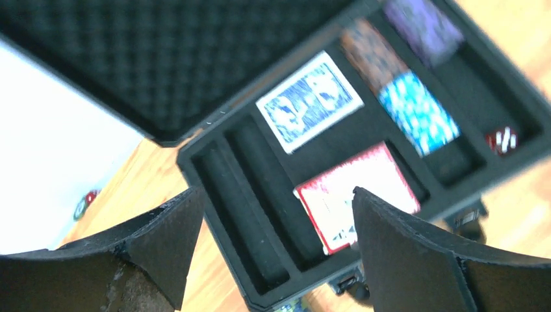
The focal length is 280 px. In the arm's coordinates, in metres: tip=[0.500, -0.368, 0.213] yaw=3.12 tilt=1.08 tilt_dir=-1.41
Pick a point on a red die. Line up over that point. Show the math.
Red die: pixel (501, 140)
Going straight down, the gripper lands at: (318, 197)
Gap right in the picture ~ 0.156 m
Gap up in the picture ~ 0.050 m
Picture right, in the arm's axes = (cos(yaw), sin(yaw)) = (cos(3.12), sin(3.12)) = (-1.000, 0.022)
Picture up, in the arm's axes = (-sin(yaw), cos(yaw)) = (-0.022, -1.000)
Move = gap right * picture right + gap up * picture up = 0.156 * (-1.000, 0.022) + 0.050 * (-0.022, -1.000) = (-0.157, -0.047) m
New position = tip + move = (0.500, -0.368) + (-0.157, -0.047) = (0.343, -0.415) m
Distance to move = sqrt((-0.157)**2 + (-0.047)**2) = 0.164 m
Already lined up (within 0.02 m)? 0.164 >= 0.02, so no
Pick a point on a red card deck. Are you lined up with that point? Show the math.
Red card deck: pixel (370, 171)
Going straight down, the gripper lands at: (318, 197)
Gap right in the picture ~ 0.046 m
Gap up in the picture ~ 0.023 m
Picture right, in the arm's axes = (cos(yaw), sin(yaw)) = (cos(3.12), sin(3.12)) = (-1.000, 0.022)
Picture up, in the arm's axes = (-sin(yaw), cos(yaw)) = (-0.022, -1.000)
Move = gap right * picture right + gap up * picture up = 0.046 * (-1.000, 0.022) + 0.023 * (-0.022, -1.000) = (-0.047, -0.022) m
New position = tip + move = (0.500, -0.368) + (-0.047, -0.022) = (0.453, -0.390) m
Distance to move = sqrt((-0.047)**2 + (-0.022)**2) = 0.052 m
Lined up (within 0.02 m)? 0.052 >= 0.02, so no
